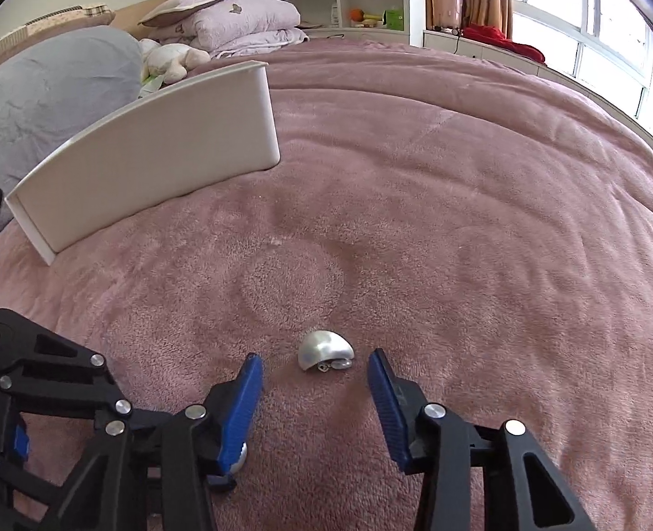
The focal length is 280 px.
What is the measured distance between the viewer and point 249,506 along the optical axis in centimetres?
8.0

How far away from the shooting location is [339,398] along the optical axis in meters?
0.11

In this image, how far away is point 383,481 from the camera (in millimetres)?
85

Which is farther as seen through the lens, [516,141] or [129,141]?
[516,141]

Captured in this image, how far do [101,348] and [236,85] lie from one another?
0.677 feet

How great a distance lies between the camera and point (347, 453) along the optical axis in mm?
94

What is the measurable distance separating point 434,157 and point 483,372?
0.627 feet

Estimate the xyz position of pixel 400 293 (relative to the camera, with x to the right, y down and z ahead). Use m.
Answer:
(0.038, 0.014, 0.140)

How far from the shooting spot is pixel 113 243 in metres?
0.19

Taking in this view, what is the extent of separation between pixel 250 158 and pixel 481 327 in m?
0.22

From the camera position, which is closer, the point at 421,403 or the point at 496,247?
the point at 421,403

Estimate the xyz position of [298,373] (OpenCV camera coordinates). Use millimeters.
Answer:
(-12, 49, 120)

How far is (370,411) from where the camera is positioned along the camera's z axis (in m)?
0.11

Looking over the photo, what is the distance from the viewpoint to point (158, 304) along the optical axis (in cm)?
14.4

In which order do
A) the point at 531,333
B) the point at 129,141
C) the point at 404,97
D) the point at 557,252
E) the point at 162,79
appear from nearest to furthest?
the point at 531,333
the point at 557,252
the point at 129,141
the point at 404,97
the point at 162,79

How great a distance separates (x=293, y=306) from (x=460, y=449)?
0.10 m

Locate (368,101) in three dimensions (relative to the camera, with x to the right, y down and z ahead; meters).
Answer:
(0.058, -0.222, 0.331)

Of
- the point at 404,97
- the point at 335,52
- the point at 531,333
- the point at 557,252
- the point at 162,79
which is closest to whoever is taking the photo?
the point at 531,333

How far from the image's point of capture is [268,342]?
0.13 meters

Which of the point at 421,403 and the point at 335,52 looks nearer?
the point at 421,403

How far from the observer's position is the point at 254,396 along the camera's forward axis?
0.09m

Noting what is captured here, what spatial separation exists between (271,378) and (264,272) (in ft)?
0.20

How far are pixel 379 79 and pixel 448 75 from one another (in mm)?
137
